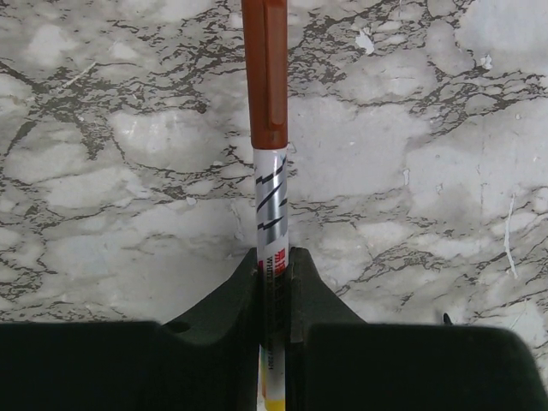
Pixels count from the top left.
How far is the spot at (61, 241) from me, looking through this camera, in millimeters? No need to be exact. 141mm
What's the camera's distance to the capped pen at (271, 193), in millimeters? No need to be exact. 111mm
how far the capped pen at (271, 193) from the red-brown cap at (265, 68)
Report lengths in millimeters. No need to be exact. 35mm
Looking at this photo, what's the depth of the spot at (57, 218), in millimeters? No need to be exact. 139mm
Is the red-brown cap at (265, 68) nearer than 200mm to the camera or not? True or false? True
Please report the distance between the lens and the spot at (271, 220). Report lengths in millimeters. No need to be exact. 113mm
